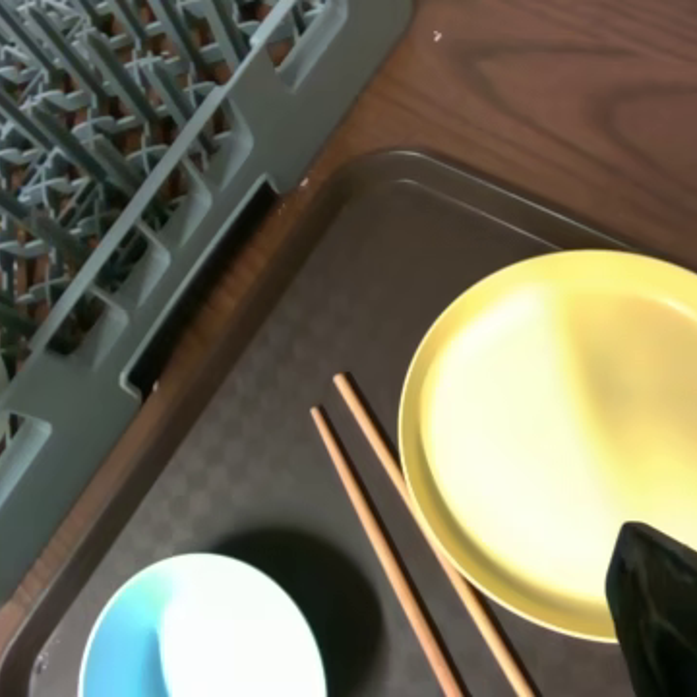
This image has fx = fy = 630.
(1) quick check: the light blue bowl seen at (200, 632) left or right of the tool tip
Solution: left
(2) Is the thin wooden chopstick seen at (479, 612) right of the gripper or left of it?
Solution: right
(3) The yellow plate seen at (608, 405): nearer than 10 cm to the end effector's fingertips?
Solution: no
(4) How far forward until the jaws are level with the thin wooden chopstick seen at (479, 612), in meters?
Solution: 0.151 m
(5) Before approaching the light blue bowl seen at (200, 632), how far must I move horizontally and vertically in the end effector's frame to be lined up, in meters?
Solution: 0.049 m left, 0.204 m down
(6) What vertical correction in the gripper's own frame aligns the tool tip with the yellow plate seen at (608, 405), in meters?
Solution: 0.089 m down
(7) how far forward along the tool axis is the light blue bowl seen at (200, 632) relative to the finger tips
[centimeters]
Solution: 16.6 cm
